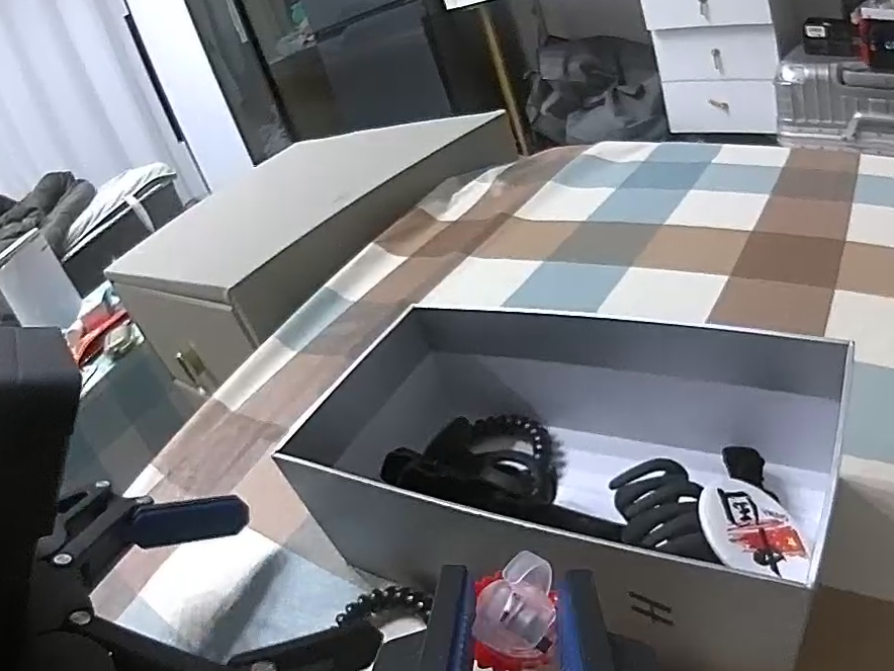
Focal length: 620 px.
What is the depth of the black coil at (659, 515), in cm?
18.4
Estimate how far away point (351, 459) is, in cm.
24.8
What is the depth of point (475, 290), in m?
0.40
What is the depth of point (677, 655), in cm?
17.0
